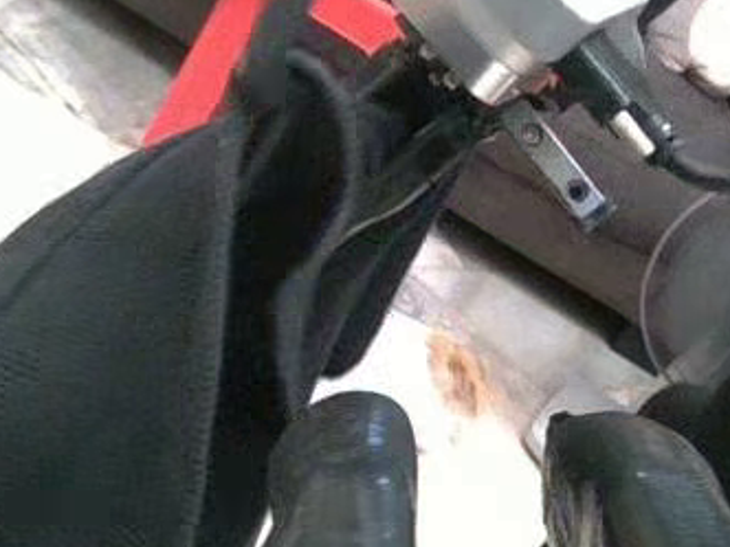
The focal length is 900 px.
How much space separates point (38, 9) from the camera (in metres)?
1.36

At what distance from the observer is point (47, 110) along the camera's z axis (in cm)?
120.4

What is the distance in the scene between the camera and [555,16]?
0.18 metres

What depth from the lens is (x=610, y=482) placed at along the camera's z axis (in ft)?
0.25
